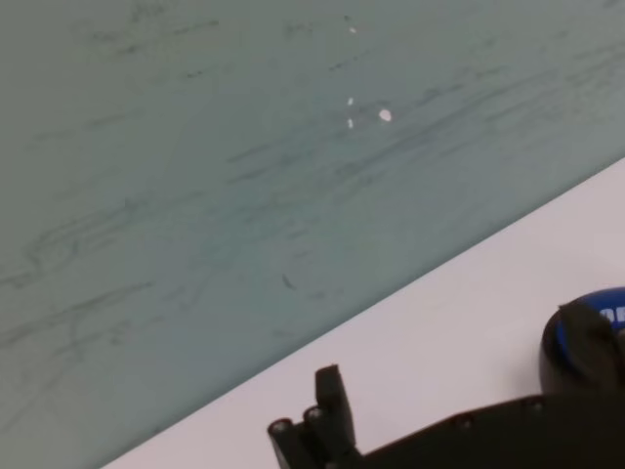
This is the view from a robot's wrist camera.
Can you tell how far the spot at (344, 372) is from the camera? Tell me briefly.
Somewhere near 36.6 cm.
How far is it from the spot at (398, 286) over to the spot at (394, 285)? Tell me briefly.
0.5 cm
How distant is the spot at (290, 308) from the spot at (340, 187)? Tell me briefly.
Approximately 8.9 cm.
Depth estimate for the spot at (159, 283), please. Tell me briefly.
That's 35.6 cm.
